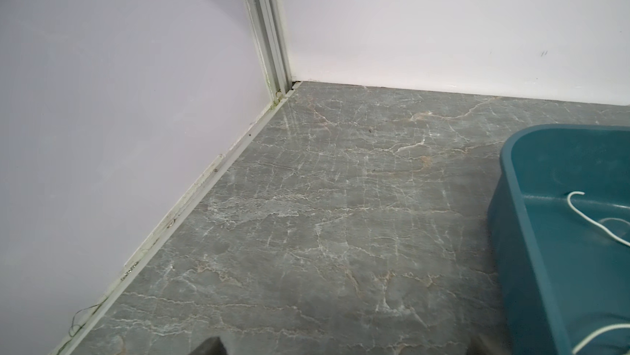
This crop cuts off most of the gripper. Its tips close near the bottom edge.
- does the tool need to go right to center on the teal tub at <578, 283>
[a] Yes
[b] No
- a
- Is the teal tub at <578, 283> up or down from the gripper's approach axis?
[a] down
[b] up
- a
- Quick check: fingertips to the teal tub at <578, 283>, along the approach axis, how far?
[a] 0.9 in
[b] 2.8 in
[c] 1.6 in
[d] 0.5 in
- b
